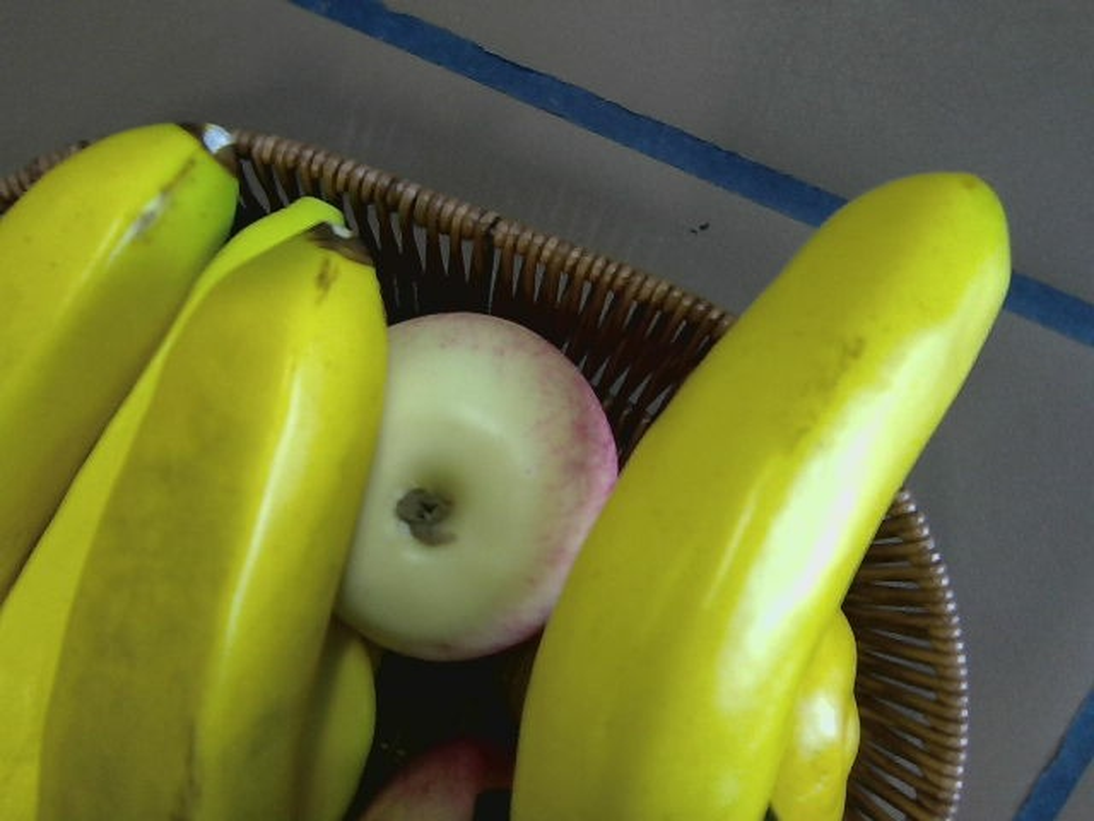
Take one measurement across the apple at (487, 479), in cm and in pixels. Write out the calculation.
True size ≈ 7.5 cm
Endpoints: (453, 659), (518, 325)
Size in pixels = √((518 - 453)² + (659 - 325)²) = 340 px
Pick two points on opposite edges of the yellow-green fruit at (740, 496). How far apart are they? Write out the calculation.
True size ≈ 3.7 cm
Endpoints: (637, 448), (863, 554)
Size in pixels = √((863 - 637)² + (554 - 448)²) = 250 px
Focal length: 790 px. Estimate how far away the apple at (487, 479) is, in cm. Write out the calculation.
Depth = focal length × true size / size in pixels = 790 × 7.5 / 340 = 17.4 cm
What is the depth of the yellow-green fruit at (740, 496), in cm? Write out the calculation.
Depth = focal length × true size / size in pixels = 790 × 3.7 / 250 = 11.7 cm
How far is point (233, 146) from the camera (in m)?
0.19
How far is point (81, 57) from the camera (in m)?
0.25
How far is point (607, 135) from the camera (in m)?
0.23
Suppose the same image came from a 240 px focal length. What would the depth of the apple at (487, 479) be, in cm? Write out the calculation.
Depth = focal length × true size / size in pixels = 240 × 7.5 / 340 = 5.3 cm
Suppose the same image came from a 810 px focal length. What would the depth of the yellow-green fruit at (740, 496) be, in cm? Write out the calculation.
Depth = focal length × true size / size in pixels = 810 × 3.7 / 250 = 12.0 cm
